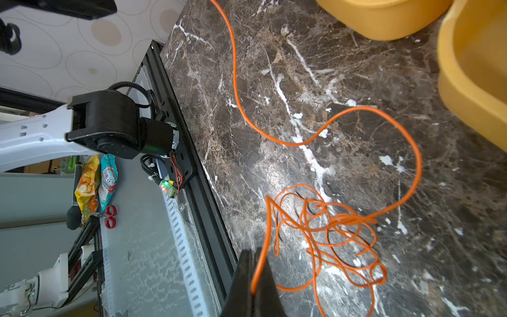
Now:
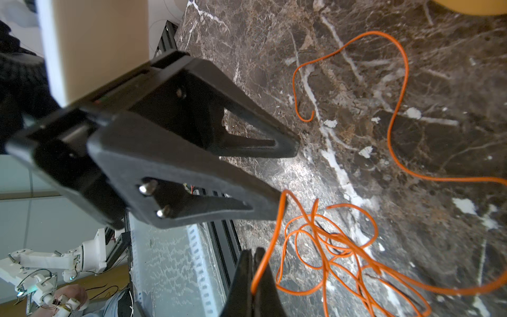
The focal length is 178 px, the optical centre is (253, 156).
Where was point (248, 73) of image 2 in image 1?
[231, 82]
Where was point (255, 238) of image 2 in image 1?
[241, 221]
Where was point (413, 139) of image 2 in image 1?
[353, 120]
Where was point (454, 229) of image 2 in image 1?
[382, 177]
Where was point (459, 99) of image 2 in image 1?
[376, 91]
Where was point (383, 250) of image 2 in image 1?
[340, 203]
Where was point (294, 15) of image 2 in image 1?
[267, 38]
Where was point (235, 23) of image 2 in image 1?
[219, 43]
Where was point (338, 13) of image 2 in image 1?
[299, 37]
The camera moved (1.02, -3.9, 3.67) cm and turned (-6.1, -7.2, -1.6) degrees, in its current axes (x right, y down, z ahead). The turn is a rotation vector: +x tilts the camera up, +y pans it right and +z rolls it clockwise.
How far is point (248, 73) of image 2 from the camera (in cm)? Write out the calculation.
In image 1: (231, 82)
Lens distortion: small
Without the rotation = (231, 82) rotated by (6.1, 7.2, 1.6) degrees = (255, 59)
Parallax in y = 59 - 73 = -14 px
Pixels from centre = 59 - 156 = -97 px
Depth = (focal length * move down - pixels from centre * move ahead) / parallax = (178 * (-3.9) - (-97) * 3.67) / (-14) = (-694.2 - (-355.99)) / (-14) = -338.21 / (-14) = 24.2 cm
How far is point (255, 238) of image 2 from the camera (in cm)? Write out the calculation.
In image 1: (241, 221)
Lens distortion: small, but non-square pixels can throw off triangulation
Estimated depth: about 22.8 cm
